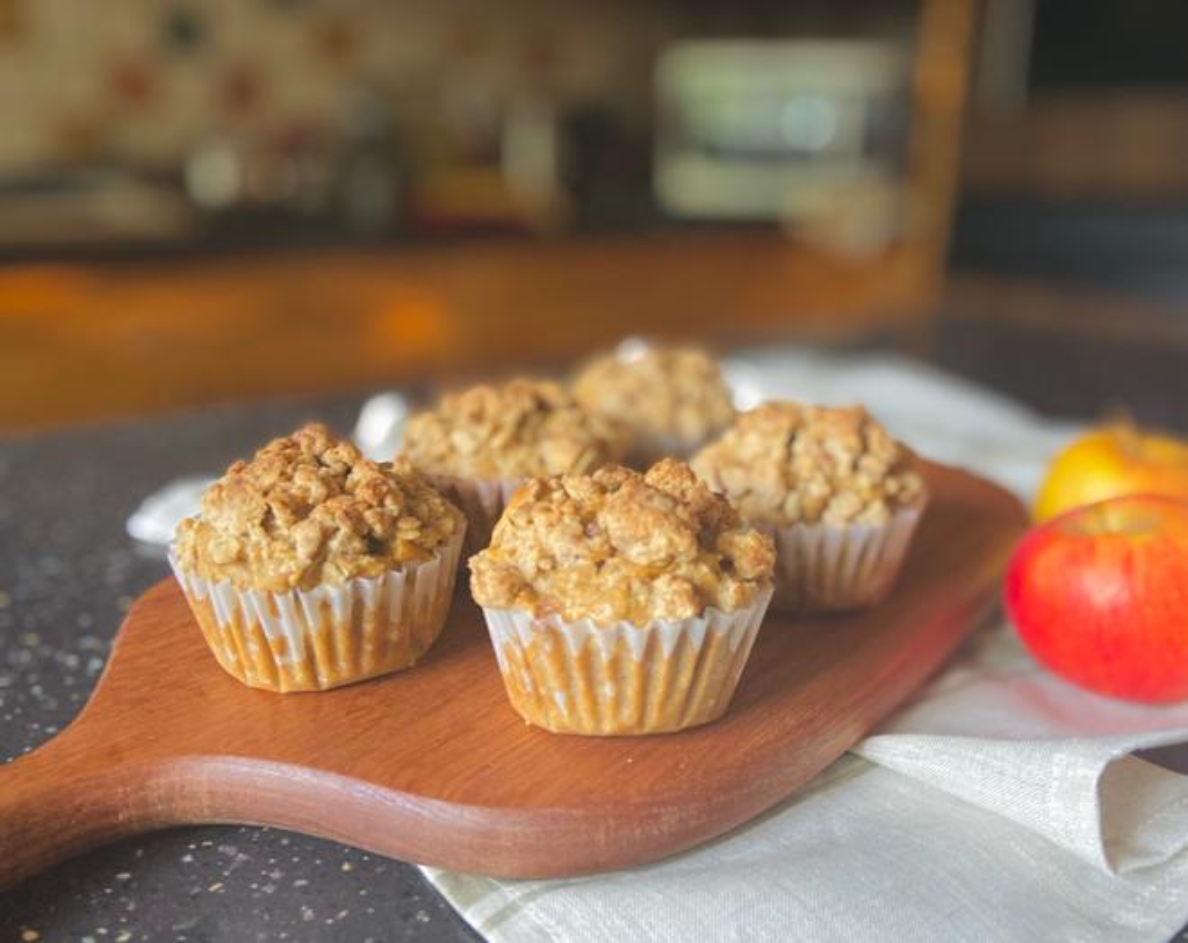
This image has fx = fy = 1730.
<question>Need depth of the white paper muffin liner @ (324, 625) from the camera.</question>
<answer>It's roughly 0.427 m from the lens.</answer>
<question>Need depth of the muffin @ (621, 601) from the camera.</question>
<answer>It's roughly 0.410 m from the lens.</answer>
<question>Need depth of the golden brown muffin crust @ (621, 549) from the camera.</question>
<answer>It's roughly 0.417 m from the lens.</answer>
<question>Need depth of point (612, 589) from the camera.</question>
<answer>It's roughly 0.412 m from the lens.</answer>
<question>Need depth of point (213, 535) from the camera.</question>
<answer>It's roughly 0.434 m from the lens.</answer>
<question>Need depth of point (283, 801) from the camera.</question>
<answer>It's roughly 0.401 m from the lens.</answer>
